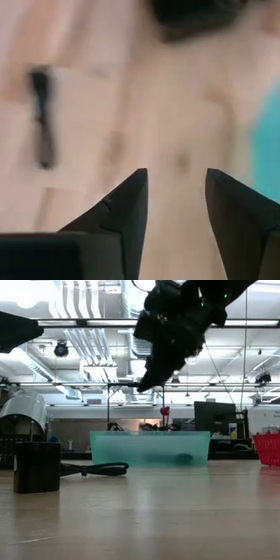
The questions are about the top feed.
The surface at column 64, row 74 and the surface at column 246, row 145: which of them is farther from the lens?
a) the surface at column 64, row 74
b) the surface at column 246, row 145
a
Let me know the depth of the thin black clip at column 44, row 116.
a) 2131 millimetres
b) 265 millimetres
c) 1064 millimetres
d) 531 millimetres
b
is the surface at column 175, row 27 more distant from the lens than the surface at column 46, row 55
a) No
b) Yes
a
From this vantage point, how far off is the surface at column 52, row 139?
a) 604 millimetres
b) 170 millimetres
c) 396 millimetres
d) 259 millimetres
d
